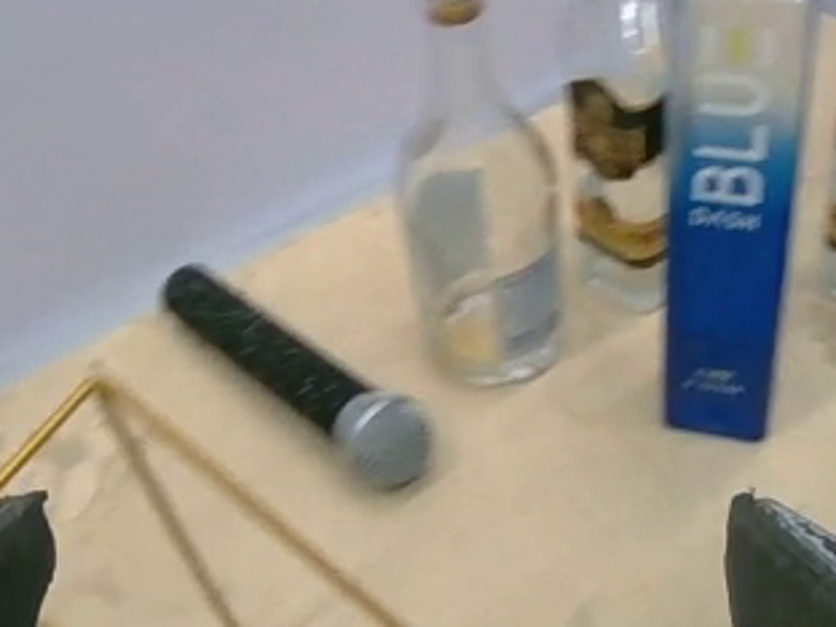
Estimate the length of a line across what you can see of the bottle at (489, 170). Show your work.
Real span: about 8.2 cm
Endpoints: (403, 170), (553, 170)
Span in pixels = 553 - 403 = 150 px
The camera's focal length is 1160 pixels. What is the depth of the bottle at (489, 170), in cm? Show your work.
Depth = focal length * real span / span in pixels = 1160 * 8.2 / 150 = 63.4 cm
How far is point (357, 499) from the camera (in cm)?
64.8
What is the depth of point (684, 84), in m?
0.501
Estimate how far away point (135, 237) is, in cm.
78.8
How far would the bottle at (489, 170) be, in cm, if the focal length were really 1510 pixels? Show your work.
Depth = focal length * real span / span in pixels = 1510 * 8.2 / 150 = 82.5 cm
